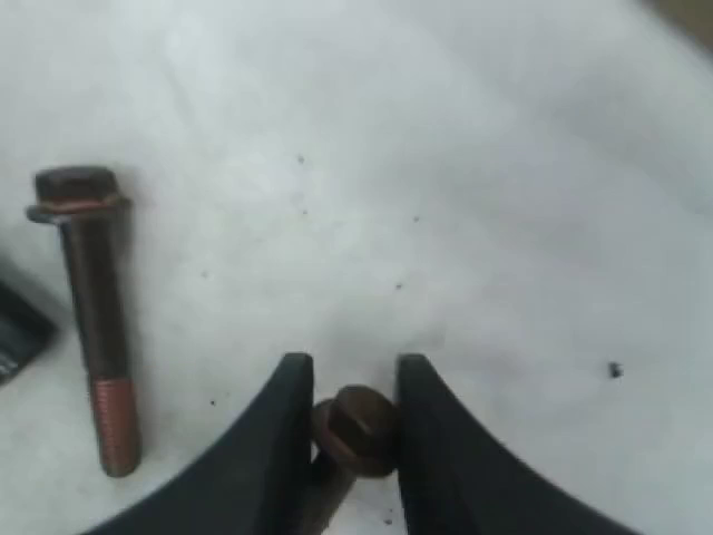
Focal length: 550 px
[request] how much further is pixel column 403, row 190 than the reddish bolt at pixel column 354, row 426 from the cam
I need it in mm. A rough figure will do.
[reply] approximately 35 mm
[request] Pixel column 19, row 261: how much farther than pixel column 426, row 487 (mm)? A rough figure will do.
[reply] approximately 50 mm
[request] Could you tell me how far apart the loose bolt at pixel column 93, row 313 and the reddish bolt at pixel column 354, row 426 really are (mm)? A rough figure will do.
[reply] approximately 70 mm
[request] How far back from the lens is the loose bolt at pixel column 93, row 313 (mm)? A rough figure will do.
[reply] approximately 129 mm
